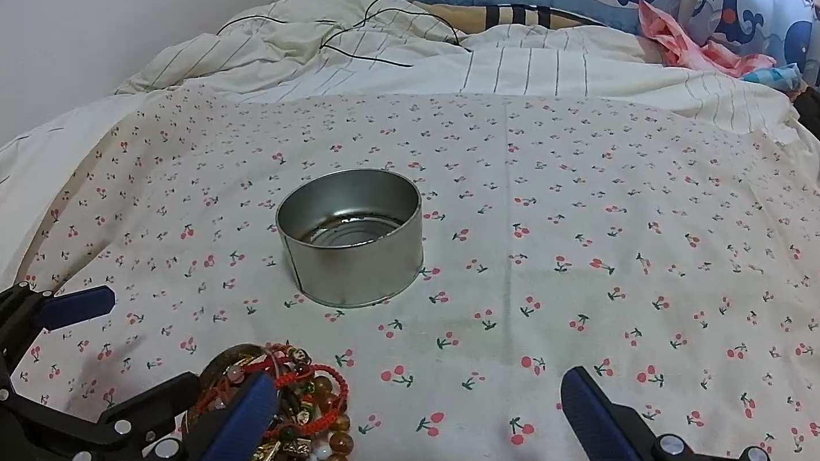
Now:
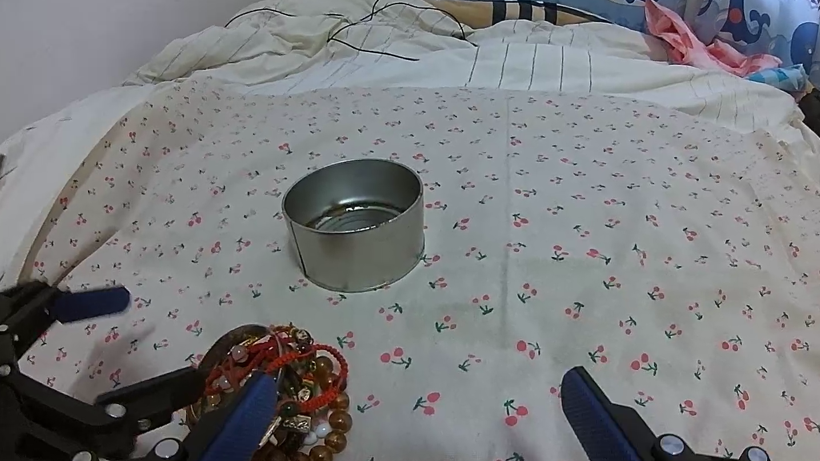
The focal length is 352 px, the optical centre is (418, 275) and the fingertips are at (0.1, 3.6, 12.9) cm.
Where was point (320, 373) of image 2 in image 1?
[319, 394]
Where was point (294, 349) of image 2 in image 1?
[291, 369]
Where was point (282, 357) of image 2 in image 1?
[280, 378]
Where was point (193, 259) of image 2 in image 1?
[186, 273]
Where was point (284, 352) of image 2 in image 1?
[282, 372]
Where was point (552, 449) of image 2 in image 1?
out of view
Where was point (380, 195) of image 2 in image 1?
[376, 205]
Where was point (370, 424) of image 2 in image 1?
[372, 445]
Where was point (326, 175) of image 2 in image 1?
[321, 185]
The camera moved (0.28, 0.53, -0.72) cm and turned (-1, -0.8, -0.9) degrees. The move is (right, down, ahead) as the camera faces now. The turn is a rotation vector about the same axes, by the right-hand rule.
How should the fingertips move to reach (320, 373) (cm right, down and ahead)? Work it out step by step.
In image 1: (319, 394)
Lens distortion: too large to triangulate
Estimated depth ≈ 18.0 cm
Right of the camera ≈ -5.3 cm
Down from the camera ≈ 5.3 cm
From the fingertips = (right, down, depth) - fingertips = (-5.3, 5.3, 18.0) - (0.1, 3.6, 12.9) = (-5.4, 1.7, 5.1) cm
Is that point where the fingertips would close? no
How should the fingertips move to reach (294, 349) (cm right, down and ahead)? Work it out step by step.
In image 1: (291, 369)
Lens distortion: too large to triangulate
Estimated depth ≈ 17.9 cm
Right of the camera ≈ -6.7 cm
Down from the camera ≈ 4.0 cm
From the fingertips = (right, down, depth) - fingertips = (-6.7, 4.0, 17.9) - (0.1, 3.6, 12.9) = (-6.8, 0.4, 5.0) cm
Is that point where the fingertips would close? no
